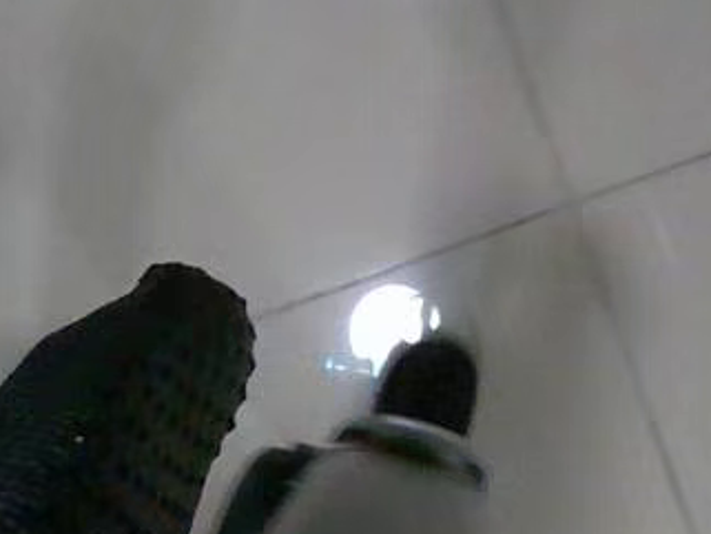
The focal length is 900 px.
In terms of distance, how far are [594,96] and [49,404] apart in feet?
1.925

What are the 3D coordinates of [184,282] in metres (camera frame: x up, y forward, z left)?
(-0.002, 0.098, 0.018)

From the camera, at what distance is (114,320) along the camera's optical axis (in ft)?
0.292

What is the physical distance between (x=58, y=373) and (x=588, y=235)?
1.867ft

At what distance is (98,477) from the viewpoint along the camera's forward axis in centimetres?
7.1

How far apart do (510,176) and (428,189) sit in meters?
0.058

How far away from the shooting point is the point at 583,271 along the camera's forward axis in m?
0.615

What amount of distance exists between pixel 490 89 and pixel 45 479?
0.584 meters

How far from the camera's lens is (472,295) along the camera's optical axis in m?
0.623

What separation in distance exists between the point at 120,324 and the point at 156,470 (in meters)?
0.015

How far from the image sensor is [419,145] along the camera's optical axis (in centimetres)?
62.8

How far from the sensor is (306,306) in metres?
0.636

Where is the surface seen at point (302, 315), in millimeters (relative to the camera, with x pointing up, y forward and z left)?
(-34, 637, 36)

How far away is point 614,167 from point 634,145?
0.021 m

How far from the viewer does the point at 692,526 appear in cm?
60.9

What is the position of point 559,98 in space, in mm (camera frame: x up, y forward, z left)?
(118, 616, -143)

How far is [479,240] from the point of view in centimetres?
62.3

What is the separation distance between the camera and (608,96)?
0.612 m
